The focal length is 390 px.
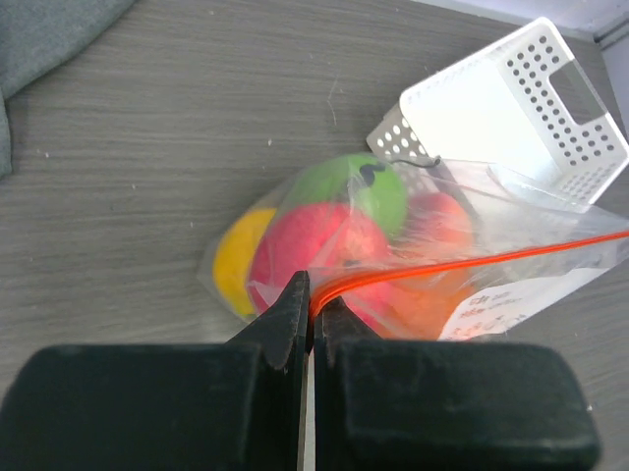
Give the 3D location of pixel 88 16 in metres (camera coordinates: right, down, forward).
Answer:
(-0.188, -0.184, 0.317)

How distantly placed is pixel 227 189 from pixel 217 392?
1.078 ft

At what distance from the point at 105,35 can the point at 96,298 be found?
0.752ft

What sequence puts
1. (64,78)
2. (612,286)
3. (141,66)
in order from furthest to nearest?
(612,286), (141,66), (64,78)

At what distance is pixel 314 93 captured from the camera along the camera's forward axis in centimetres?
40.8

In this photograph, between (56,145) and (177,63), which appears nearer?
(56,145)

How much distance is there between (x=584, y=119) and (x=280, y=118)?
0.51m

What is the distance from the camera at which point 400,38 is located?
0.48m

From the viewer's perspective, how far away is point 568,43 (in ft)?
2.08

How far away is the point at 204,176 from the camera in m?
0.34

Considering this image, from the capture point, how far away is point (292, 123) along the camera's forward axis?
1.278 ft

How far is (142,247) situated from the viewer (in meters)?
0.31

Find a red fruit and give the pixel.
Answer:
(305, 250)

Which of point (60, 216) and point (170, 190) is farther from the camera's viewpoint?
point (170, 190)

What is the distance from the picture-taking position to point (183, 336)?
0.31 m

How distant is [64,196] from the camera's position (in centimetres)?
29.5

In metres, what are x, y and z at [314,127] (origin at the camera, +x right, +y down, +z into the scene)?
(-0.001, -0.114, 0.399)

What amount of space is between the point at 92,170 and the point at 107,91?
2.84 inches
